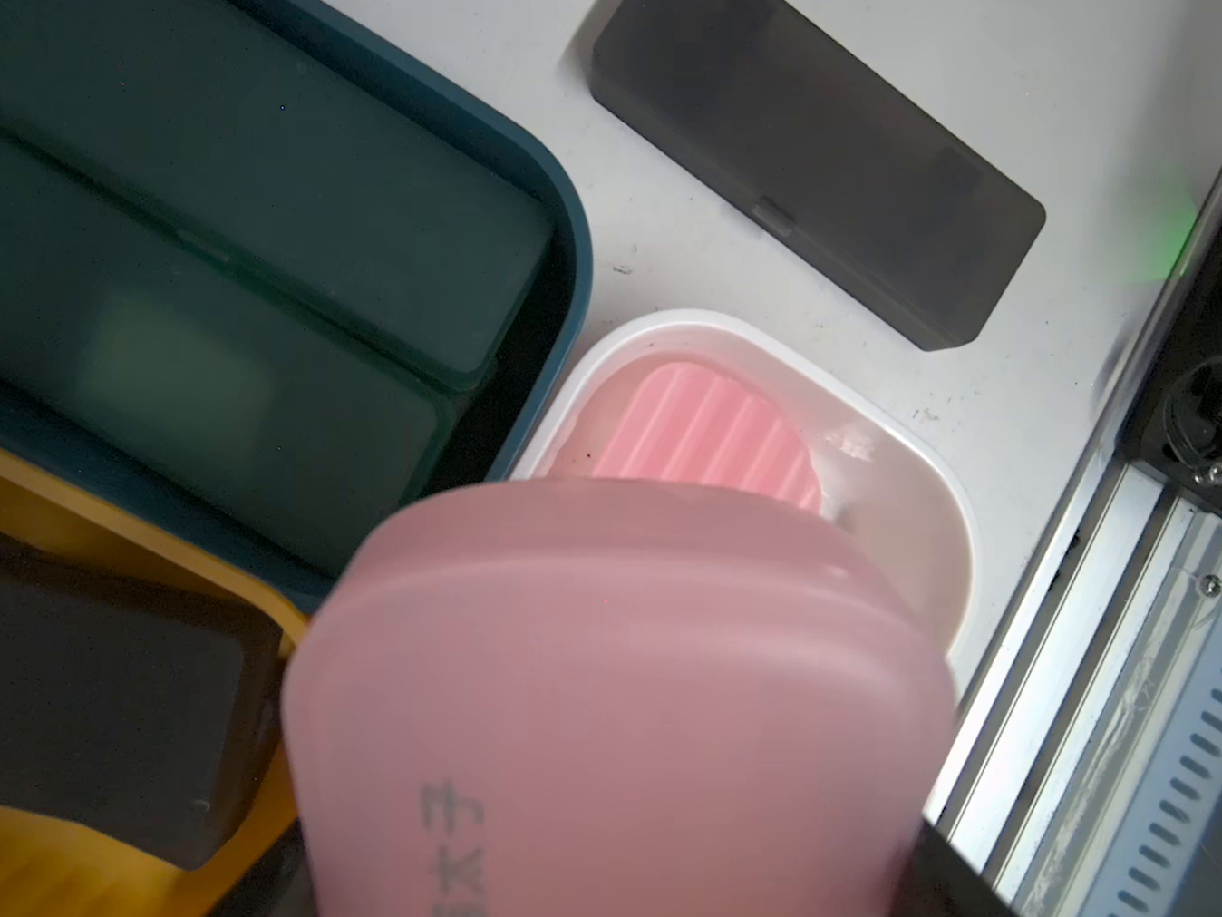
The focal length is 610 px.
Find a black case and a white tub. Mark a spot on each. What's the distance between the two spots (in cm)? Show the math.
Black case: at (820, 132), depth ≈ 25.2 cm
White tub: at (941, 530), depth ≈ 22.2 cm
Difference in the image plane ≈ 15.4 cm
Depth difference = 25.2 − 22.2 = 3.0 cm
Distance = √(difference in the image plane² + depth difference²) = √(15.4² + 3.0²) = 15.7 cm
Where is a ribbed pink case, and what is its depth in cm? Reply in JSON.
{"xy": [696, 434], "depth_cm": 22.6}
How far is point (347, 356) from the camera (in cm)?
20.0
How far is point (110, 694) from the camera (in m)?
0.193
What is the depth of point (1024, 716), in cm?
28.3
